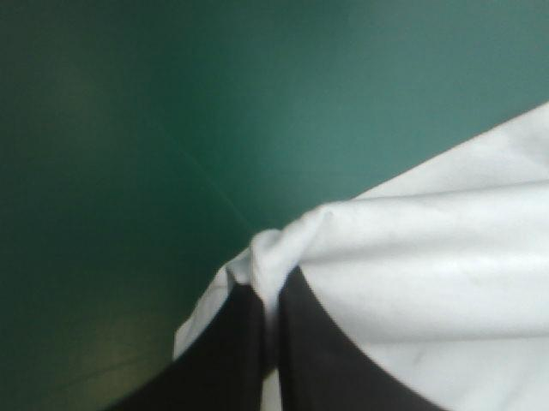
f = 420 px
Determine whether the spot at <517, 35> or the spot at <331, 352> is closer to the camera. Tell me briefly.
The spot at <331, 352> is closest.
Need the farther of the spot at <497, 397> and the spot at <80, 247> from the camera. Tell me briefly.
My answer is the spot at <80, 247>.
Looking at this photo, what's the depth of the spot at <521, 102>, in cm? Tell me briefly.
Maybe 20.2cm.
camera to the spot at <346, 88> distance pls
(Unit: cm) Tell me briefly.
Its depth is about 21.0cm.
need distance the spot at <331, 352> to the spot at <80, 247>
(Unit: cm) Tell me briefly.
I get 16.9cm.
